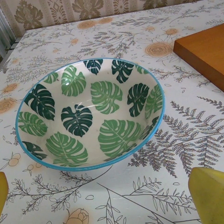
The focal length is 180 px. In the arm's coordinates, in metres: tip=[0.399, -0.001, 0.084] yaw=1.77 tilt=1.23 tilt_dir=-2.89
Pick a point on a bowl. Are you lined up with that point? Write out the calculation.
Bowl: at (88, 112)
Spot straight below the gripper: (112, 215)
Error right in the image ≈ -0.018 m
Error up in the image ≈ 0.102 m
Image right, in the arm's axes = (cos(yaw), sin(yaw)) = (cos(1.77), sin(1.77)) = (-0.198, 0.980)
Image up, in the arm's axes = (-sin(yaw), cos(yaw)) = (-0.980, -0.198)
Move = error right * image right + error up * image up = -0.018 * (-0.198, 0.980) + 0.102 * (-0.980, -0.198) = (-0.096, -0.038) m
New position = tip + move = (0.399, -0.001) + (-0.096, -0.038) = (0.303, -0.039) m
Length of the move = sqrt((-0.096)^2 + (-0.038)^2) = 0.103 m
Lined up (within 0.02 m)? 0.103 >= 0.02, so no
